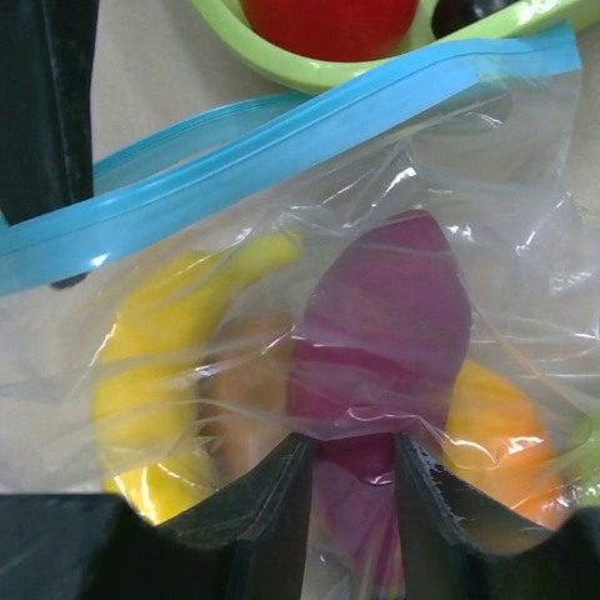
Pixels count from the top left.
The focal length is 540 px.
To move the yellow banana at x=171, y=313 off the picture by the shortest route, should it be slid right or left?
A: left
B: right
A: left
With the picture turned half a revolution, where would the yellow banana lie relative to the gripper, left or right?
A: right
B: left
A: right
